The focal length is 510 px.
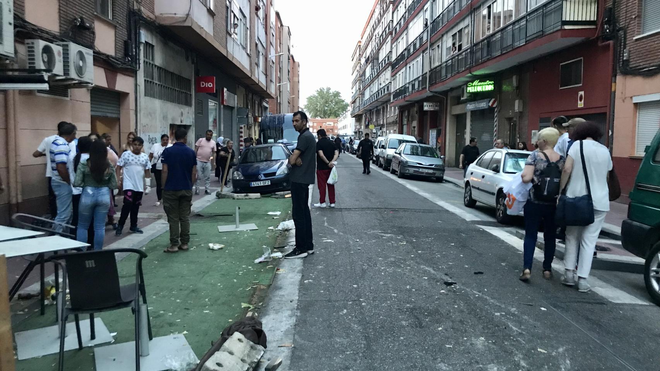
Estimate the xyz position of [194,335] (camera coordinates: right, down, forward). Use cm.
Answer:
(-116, 128, 438)

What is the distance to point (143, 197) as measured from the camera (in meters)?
13.8

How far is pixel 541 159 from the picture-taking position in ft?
19.2

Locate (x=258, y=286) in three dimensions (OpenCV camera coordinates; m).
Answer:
(-0.80, 1.13, 5.77)

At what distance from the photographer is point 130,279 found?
18.8 feet

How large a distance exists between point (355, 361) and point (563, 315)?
235 centimetres

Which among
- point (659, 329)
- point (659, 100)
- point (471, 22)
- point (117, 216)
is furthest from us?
point (471, 22)

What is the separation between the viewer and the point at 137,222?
1008 cm

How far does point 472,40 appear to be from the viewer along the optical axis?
2542 cm

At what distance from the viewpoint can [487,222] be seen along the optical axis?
34.5 feet

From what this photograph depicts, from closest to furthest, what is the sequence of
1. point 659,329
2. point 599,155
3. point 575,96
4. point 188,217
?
point 659,329
point 599,155
point 188,217
point 575,96

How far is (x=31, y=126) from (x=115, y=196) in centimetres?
435

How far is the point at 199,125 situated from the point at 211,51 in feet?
10.7

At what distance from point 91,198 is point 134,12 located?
9586mm

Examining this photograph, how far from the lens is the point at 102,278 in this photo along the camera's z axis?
345cm

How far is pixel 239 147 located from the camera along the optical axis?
3086 centimetres

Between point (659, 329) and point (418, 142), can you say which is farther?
point (418, 142)

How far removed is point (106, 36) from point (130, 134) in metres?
3.17

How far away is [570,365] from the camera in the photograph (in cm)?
387

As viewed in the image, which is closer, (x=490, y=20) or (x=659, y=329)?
(x=659, y=329)

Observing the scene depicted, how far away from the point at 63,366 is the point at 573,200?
5.07 meters

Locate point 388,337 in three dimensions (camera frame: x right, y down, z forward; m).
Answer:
(0.49, 1.28, 4.32)

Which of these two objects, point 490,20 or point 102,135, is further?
point 490,20
